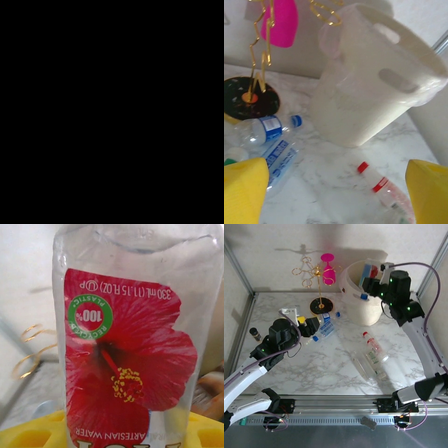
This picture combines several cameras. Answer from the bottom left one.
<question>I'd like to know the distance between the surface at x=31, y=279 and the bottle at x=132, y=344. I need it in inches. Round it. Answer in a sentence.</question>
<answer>Measured in 3D, the distance from the surface at x=31, y=279 to the bottle at x=132, y=344 is 23 inches.</answer>
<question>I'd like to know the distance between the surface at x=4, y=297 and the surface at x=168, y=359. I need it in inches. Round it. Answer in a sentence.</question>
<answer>Measured in 3D, the distance from the surface at x=4, y=297 to the surface at x=168, y=359 is 29 inches.</answer>
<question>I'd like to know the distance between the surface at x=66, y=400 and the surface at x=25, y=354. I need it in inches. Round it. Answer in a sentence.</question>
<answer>Measured in 3D, the distance from the surface at x=66, y=400 to the surface at x=25, y=354 is 36 inches.</answer>
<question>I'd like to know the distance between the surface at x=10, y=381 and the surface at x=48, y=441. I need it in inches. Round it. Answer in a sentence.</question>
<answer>Measured in 3D, the distance from the surface at x=10, y=381 to the surface at x=48, y=441 is 35 inches.</answer>
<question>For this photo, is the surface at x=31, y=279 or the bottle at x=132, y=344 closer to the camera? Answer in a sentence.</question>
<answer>The nearer to the camera, of the surface at x=31, y=279 and the bottle at x=132, y=344, is the bottle at x=132, y=344.</answer>
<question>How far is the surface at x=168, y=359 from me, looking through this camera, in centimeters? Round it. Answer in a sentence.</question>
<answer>Seen from the camera, the surface at x=168, y=359 lies at a depth of 6 centimeters.</answer>
